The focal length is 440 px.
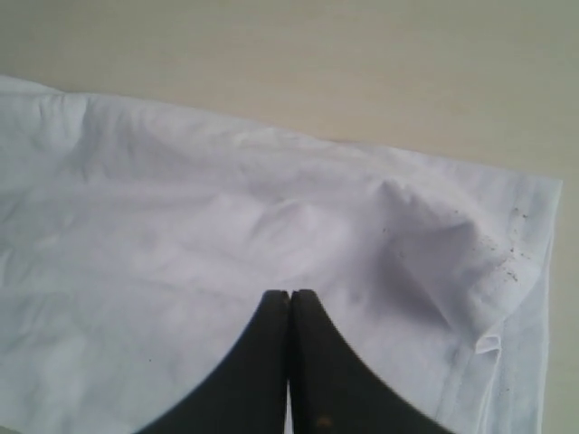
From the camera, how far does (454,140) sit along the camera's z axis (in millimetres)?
270

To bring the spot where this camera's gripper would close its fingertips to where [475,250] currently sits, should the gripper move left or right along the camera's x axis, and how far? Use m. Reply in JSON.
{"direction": "right", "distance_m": 0.079}

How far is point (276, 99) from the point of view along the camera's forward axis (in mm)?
288

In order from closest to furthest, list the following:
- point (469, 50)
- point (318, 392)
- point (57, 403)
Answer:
point (318, 392)
point (57, 403)
point (469, 50)

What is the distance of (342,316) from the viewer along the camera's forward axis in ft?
0.762

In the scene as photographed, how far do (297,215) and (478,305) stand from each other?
0.100 m

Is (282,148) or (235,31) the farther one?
(235,31)

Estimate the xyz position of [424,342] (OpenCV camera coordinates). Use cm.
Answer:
(6.8, 7.1, 22.2)

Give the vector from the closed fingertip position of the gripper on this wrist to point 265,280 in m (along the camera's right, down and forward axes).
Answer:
(-0.012, 0.012, 0.120)

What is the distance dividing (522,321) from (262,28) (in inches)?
9.27

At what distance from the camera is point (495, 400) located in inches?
8.38

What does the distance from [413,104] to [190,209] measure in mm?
151

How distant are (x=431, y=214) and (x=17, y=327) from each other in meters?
0.233

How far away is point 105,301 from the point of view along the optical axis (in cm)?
25.3

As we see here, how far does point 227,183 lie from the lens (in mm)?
252

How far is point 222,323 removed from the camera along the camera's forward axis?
9.42 inches

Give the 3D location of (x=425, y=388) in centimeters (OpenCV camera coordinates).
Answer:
(6.6, 9.1, 21.7)

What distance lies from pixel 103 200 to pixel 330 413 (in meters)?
0.234

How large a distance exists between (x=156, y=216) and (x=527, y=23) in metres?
0.262

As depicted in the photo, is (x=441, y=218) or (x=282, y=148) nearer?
(x=441, y=218)

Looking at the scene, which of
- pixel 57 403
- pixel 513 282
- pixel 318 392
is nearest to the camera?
pixel 318 392

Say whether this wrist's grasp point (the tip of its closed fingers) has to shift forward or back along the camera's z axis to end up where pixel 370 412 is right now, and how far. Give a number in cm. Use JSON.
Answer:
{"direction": "back", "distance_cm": 5.5}

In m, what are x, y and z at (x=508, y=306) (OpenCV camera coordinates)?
(0.087, 0.042, 0.178)

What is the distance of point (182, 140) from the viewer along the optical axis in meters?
0.261

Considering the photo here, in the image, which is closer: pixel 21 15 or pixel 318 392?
pixel 318 392

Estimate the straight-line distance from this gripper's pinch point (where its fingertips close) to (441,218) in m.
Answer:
0.106

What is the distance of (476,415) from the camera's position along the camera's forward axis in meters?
0.210
